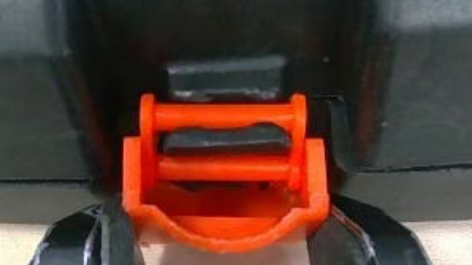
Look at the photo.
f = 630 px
Planning a pinch grasp: is the orange latch at (239, 203) narrower than the 4 centimeters finger gap? Reply YES or NO.
YES.
Estimate how far from the lens the orange latch at (239, 203) is. Report lengths in centimeters. Just the number.
9.3
